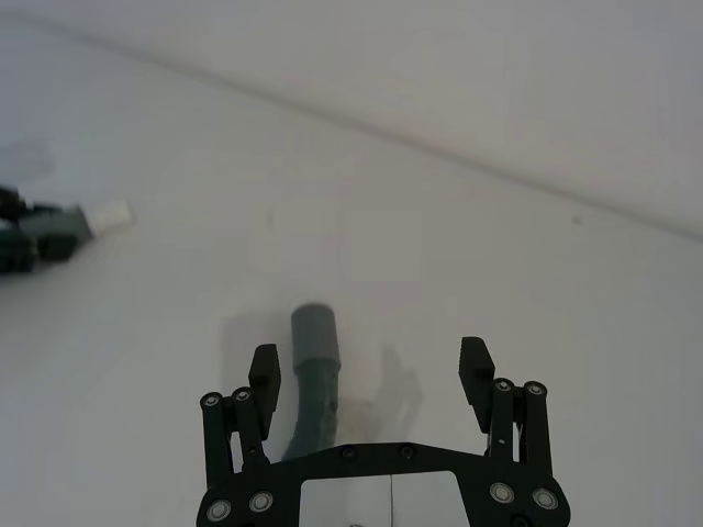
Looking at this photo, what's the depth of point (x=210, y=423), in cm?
13.7 centimetres
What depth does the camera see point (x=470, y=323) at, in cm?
29.2 centimetres
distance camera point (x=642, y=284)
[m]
0.334 metres
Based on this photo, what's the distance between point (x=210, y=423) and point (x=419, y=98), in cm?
36.4 centimetres
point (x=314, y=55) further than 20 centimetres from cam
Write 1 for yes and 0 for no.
1
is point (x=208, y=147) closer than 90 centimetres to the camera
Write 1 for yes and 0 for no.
1
